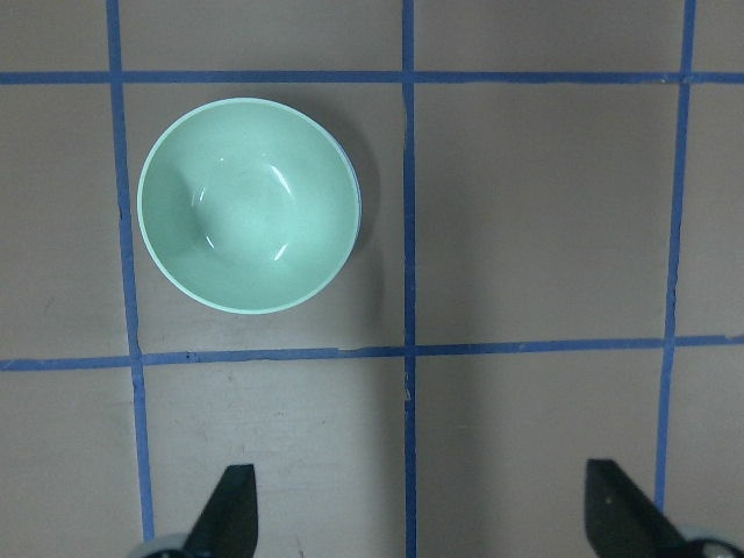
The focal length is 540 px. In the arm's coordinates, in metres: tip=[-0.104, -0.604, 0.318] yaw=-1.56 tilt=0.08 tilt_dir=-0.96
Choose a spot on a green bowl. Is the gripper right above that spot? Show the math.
Green bowl: at (249, 202)
Going straight down, the gripper lands at: (369, 321)
Gap right in the picture ≈ -0.099 m
Gap up in the picture ≈ 0.105 m
Picture right, in the arm's axes = (cos(yaw), sin(yaw)) = (cos(-1.56), sin(-1.56)) = (0.011, -1.000)
Picture up, in the arm's axes = (-sin(yaw), cos(yaw)) = (1.000, 0.011)
Move = gap right × picture right + gap up × picture up = -0.099 × (0.011, -1.000) + 0.105 × (1.000, 0.011) = (0.104, 0.100) m
Target = tip + move = (-0.104, -0.604) + (0.104, 0.100) = (0.000, -0.504) m
Length of the move = √(0.104² + 0.100²) = 0.144 m
Lined up (within 0.02 m)? 0.144 ≥ 0.02, so no
